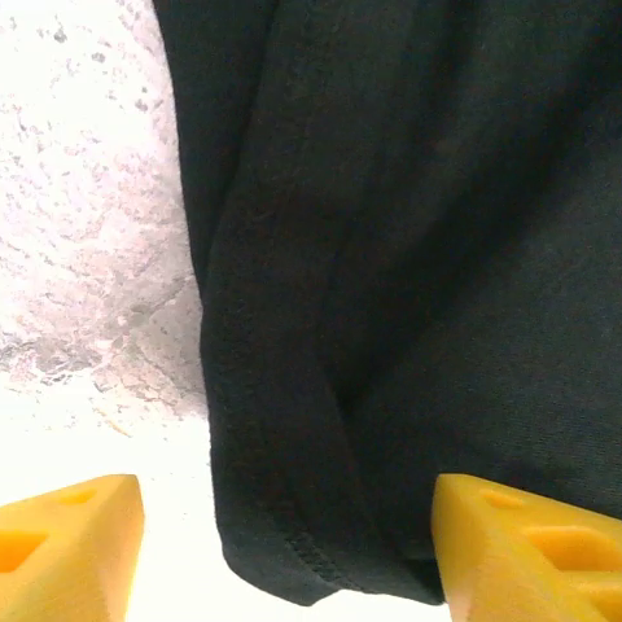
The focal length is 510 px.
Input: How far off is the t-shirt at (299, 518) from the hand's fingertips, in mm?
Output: The fingertips are 12 millimetres from the t-shirt at (299, 518).
